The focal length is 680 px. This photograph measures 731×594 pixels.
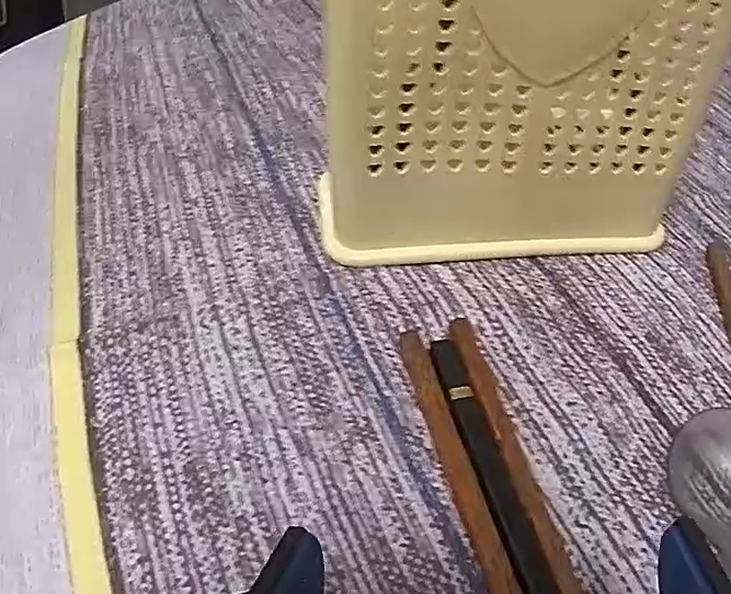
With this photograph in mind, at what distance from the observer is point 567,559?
15.0 cm

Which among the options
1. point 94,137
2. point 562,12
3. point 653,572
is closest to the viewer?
point 653,572

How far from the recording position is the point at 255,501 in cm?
16.7

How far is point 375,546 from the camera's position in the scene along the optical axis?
157mm

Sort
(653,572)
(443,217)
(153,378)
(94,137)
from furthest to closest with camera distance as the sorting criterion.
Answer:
(94,137) > (443,217) > (153,378) > (653,572)

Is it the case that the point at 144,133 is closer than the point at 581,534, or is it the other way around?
the point at 581,534

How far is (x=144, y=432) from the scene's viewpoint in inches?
7.25

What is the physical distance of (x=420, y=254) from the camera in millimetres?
235

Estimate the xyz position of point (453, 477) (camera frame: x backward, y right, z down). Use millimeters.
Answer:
(-168, 22, 47)

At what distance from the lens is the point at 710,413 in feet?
0.595

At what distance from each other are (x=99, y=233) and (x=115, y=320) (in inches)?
2.12

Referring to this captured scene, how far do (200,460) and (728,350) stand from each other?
174 millimetres

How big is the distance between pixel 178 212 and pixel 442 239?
10.7 centimetres

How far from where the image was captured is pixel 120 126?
31.8 centimetres

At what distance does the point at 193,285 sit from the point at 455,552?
0.424 feet

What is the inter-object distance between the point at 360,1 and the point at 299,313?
9.9 centimetres

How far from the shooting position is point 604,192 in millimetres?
228

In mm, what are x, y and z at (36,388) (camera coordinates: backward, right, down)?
(-195, -106, 26)

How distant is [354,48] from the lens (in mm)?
184

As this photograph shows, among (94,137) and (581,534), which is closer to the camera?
(581,534)

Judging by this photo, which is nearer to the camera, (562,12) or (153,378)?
(562,12)

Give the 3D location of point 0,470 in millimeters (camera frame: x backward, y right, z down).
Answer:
(-172, -109, 47)

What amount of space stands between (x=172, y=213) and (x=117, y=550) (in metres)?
0.143
